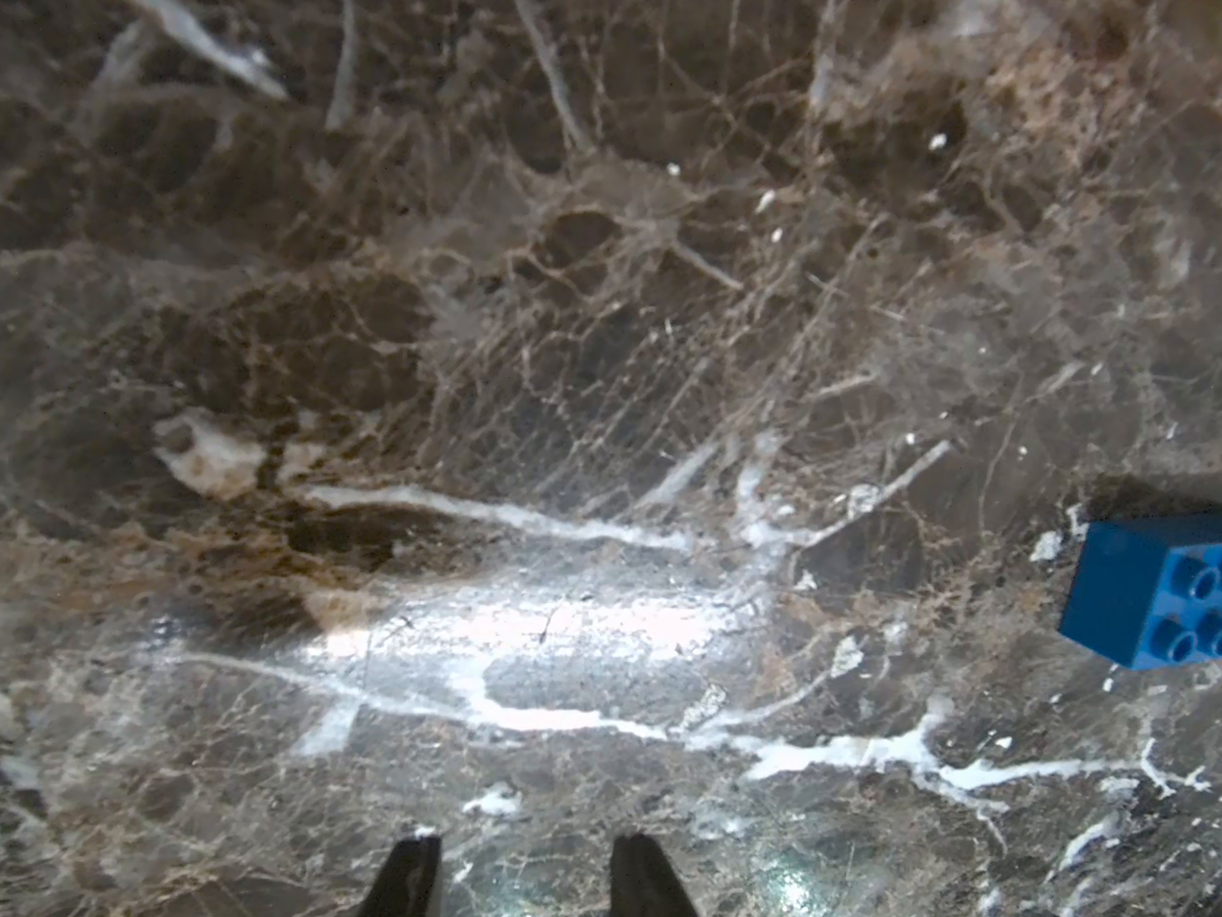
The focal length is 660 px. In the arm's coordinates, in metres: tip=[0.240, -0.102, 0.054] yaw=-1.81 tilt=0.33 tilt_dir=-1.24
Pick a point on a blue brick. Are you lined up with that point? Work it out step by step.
Blue brick: pixel (1183, 582)
Going straight down, the gripper lands at: (462, 686)
Offset right in the image ≈ 0.175 m
Offset up in the image ≈ 0.010 m
Image right, in the arm's axes = (cos(yaw), sin(yaw)) = (cos(-1.81), sin(-1.81)) = (-0.237, -0.972)
Image up, in the arm's axes = (-sin(yaw), cos(yaw)) = (0.972, -0.237)
Move = offset right * image right + offset up * image up = 0.175 * (-0.237, -0.972) + 0.010 * (0.972, -0.237) = (-0.032, -0.172) m
New position = tip + move = (0.240, -0.102) + (-0.032, -0.172) = (0.208, -0.274) m
Length of the move = sqrt((-0.032)^2 + (-0.172)^2) = 0.175 m
Lined up (within 0.02 m)? 0.175 >= 0.02, so no
